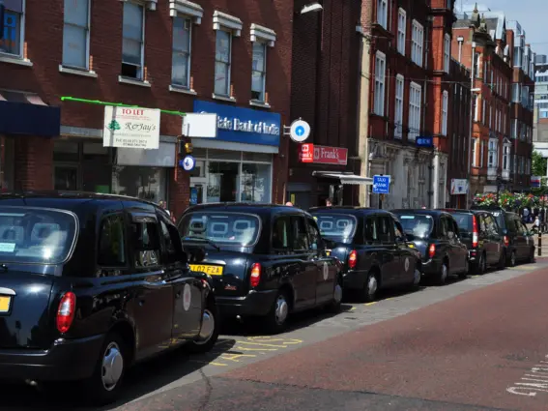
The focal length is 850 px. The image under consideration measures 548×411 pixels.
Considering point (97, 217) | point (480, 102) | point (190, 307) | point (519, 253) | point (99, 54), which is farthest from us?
point (480, 102)

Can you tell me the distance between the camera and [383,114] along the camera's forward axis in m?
37.8

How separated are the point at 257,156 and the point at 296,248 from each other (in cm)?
1426

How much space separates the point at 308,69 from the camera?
29994 mm

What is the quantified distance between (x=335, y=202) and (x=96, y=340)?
26.2 m

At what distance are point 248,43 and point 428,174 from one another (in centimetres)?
2449

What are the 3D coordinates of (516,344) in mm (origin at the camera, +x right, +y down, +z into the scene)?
(3151, 1808, 11007)

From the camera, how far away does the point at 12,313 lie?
6.53m

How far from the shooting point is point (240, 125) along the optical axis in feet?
80.1

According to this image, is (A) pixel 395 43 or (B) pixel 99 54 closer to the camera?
(B) pixel 99 54

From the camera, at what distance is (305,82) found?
98.0 feet

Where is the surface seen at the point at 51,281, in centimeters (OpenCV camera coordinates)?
(-173, 59, 661)

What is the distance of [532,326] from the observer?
42.2ft

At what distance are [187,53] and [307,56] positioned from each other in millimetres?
8514

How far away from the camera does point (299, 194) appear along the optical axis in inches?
1170

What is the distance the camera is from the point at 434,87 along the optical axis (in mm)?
47142

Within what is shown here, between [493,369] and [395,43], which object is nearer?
[493,369]

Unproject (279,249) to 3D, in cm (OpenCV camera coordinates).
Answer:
(8, 61, 1161)

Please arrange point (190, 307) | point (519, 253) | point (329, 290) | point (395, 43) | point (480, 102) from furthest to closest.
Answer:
point (480, 102) > point (395, 43) > point (519, 253) > point (329, 290) > point (190, 307)

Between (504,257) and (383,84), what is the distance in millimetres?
12739

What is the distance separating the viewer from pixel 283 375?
862 cm

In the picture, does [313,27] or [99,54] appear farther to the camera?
[313,27]

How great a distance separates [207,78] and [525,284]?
9856mm
